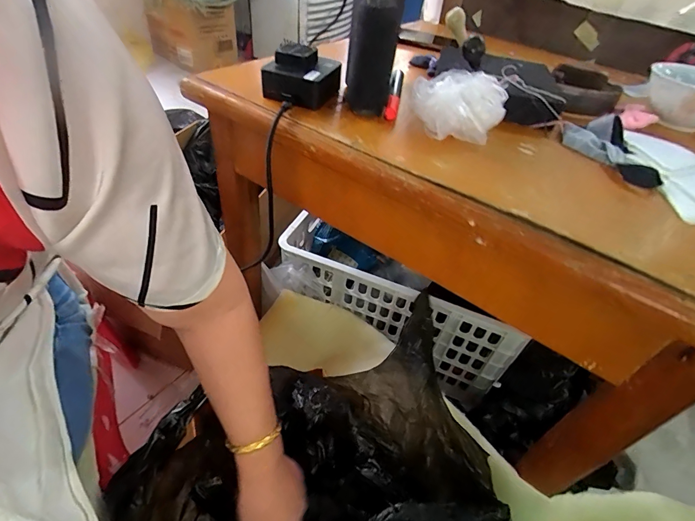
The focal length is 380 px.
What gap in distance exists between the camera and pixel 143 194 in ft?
0.751

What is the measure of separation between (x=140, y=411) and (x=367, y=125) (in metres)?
0.683

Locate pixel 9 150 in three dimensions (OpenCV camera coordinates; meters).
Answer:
(-0.146, -0.048, 0.162)

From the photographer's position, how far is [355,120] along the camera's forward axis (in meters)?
0.411

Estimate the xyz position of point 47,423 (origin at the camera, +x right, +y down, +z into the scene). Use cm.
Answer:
(-25.2, 13.7, 31.6)

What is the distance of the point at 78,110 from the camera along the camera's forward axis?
17.1cm

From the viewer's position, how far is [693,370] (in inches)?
11.54

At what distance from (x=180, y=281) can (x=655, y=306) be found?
1.162 ft

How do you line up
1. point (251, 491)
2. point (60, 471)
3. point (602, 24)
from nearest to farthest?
1. point (60, 471)
2. point (251, 491)
3. point (602, 24)

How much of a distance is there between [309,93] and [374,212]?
0.151 metres

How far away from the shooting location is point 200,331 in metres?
0.355

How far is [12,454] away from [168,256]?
197mm

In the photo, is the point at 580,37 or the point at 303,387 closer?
the point at 303,387

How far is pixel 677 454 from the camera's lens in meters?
0.750

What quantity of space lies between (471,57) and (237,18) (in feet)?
7.307

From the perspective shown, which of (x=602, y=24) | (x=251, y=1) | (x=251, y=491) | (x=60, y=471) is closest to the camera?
(x=60, y=471)

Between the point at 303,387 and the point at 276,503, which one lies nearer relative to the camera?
the point at 276,503

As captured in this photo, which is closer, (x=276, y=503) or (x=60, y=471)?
(x=60, y=471)

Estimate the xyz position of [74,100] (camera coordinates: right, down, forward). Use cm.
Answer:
(-12.2, -7.2, 16.8)

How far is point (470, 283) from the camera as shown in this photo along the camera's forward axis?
0.381 meters

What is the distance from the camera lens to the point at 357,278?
684 millimetres

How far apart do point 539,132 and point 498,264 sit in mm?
205

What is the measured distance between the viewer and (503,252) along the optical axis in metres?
0.324
